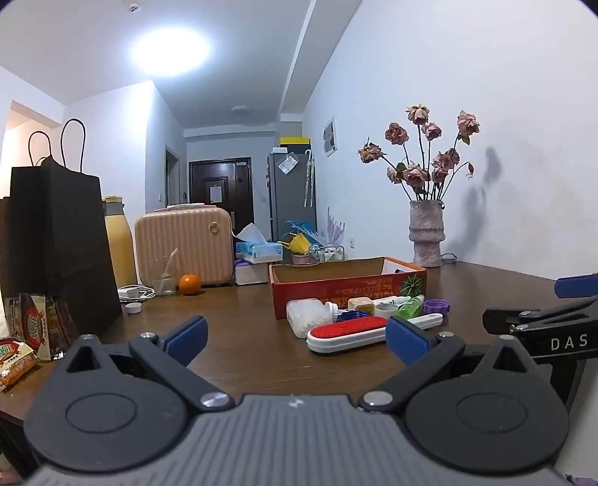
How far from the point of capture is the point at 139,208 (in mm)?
2610

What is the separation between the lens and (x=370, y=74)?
5.183 feet

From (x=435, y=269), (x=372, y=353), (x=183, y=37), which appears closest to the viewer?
(x=372, y=353)

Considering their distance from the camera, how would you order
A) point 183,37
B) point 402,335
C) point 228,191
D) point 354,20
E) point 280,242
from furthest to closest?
1. point 228,191
2. point 280,242
3. point 183,37
4. point 354,20
5. point 402,335

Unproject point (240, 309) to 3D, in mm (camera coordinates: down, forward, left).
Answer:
(130, 587, 123)

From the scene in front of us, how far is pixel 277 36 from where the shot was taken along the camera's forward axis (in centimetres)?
206.4

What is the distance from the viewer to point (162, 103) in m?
3.060

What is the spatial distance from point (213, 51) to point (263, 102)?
4.995 ft

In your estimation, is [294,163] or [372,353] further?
[294,163]

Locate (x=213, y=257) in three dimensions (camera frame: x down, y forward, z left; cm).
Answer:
(2.4, 78.7, 24.6)

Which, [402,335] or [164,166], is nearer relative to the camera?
[402,335]

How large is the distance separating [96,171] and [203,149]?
8.108 ft

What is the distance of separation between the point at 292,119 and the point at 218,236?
11.812 ft

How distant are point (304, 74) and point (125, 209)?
96.14 inches

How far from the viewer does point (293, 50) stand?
92.50 inches

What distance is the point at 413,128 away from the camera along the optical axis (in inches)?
48.23

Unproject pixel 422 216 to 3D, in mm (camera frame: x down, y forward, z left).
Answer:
(-114, 886, -429)

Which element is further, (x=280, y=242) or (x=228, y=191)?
(x=228, y=191)

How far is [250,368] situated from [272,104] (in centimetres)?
411.2

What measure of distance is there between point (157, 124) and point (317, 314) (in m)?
3.463

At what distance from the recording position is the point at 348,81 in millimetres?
1960

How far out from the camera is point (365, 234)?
2.000m

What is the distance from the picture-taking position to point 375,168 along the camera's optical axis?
174.8 centimetres
